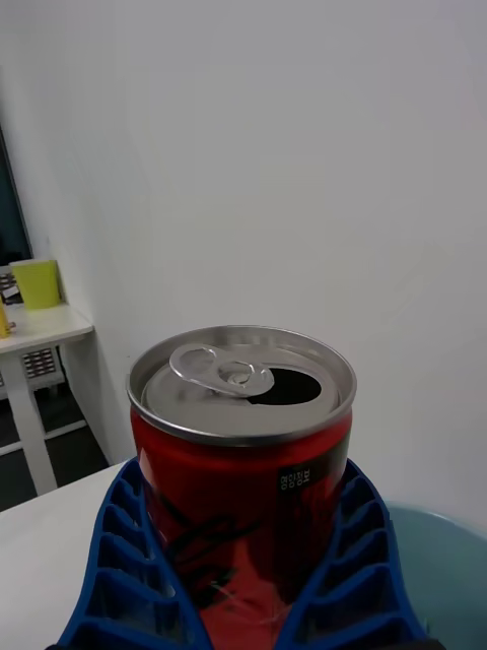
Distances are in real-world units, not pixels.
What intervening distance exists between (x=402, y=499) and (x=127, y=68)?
697 millimetres

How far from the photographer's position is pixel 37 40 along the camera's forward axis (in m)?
1.118

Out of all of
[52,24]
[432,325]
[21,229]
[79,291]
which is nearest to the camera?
[432,325]

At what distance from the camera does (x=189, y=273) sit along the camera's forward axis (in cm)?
60.0

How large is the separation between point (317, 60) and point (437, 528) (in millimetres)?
352

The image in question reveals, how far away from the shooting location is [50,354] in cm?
315.7

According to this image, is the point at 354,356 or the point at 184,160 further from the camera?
the point at 184,160

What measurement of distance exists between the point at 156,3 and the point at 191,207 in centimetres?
24.9

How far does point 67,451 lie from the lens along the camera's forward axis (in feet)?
7.795

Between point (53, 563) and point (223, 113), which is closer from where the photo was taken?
point (223, 113)

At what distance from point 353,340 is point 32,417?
1467mm

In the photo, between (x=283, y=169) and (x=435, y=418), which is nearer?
(x=435, y=418)

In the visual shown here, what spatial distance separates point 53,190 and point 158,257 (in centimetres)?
106.7

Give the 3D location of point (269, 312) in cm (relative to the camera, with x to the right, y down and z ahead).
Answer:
(3.3, -1.7, 43.5)

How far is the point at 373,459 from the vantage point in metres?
0.347

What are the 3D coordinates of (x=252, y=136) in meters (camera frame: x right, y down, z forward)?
(0.012, -0.187, 0.388)

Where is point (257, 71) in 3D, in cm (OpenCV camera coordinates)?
(1.6, -23.2, 35.8)

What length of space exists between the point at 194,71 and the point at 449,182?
349 mm

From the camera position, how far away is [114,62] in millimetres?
662

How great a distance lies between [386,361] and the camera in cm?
31.0

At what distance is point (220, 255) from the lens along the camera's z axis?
1.641ft

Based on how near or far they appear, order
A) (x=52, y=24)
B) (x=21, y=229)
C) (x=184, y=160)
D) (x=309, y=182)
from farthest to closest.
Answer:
(x=21, y=229) → (x=52, y=24) → (x=184, y=160) → (x=309, y=182)

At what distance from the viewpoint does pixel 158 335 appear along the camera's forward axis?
80.1cm
